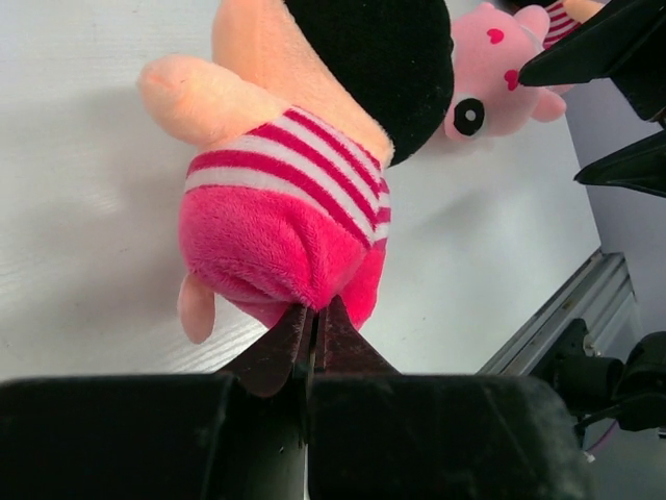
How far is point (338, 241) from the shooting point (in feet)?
0.415

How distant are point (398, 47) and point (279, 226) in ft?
0.267

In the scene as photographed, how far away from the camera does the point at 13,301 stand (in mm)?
182

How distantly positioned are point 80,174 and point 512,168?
431mm

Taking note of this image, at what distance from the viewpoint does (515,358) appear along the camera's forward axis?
1.405 ft

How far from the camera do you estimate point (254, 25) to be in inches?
5.32

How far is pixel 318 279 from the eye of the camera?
120mm

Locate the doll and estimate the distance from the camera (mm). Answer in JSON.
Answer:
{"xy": [303, 177], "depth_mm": 123}

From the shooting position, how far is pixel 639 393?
372 mm

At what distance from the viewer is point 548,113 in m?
0.387

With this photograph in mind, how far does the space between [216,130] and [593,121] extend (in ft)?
2.145

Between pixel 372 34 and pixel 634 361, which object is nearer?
pixel 372 34

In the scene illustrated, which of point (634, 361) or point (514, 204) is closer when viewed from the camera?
point (634, 361)

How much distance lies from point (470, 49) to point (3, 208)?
34.4cm

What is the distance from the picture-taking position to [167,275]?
224mm

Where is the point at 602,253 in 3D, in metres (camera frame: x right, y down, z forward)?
(0.423, -0.004, 0.641)

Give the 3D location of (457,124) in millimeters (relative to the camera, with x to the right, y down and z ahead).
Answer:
(103, -111, 344)
